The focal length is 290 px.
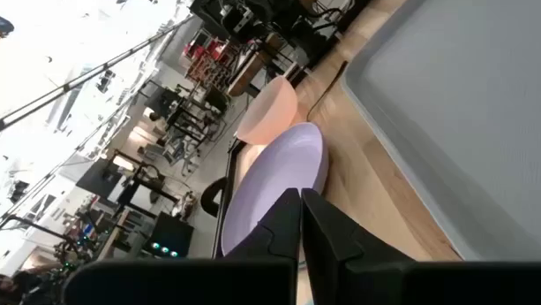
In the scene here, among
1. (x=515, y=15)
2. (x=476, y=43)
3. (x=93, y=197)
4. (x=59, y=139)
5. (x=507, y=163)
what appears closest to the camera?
(x=507, y=163)

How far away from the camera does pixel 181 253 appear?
10.844 ft

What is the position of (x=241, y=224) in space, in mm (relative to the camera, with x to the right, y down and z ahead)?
(-52, 129, 511)

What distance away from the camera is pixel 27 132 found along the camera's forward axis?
3931 millimetres

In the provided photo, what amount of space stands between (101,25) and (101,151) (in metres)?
1.877

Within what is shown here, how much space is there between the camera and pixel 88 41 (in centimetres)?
419.7

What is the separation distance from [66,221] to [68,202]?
0.230 m

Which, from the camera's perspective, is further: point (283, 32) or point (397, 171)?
point (283, 32)

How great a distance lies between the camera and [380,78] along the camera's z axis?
1.373 feet

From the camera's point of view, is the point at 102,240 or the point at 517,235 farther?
the point at 102,240

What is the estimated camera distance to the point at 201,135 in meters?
5.222

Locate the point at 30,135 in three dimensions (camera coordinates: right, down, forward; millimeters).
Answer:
(-3293, -230, 3950)

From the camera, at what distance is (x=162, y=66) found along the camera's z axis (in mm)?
5019

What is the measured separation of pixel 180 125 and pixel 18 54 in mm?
2248

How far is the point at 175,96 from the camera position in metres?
4.983

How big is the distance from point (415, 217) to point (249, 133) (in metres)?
0.414

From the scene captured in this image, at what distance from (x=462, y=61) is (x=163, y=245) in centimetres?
344.0

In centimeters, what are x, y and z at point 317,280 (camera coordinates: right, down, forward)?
(1.3, 3.6, 7.9)

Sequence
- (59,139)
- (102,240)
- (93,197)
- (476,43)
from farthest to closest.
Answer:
(59,139)
(93,197)
(102,240)
(476,43)

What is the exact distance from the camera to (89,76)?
4.373 m

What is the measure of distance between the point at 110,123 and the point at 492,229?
5095 millimetres

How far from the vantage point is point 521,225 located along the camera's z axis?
180 millimetres

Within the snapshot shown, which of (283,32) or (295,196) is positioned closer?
(295,196)
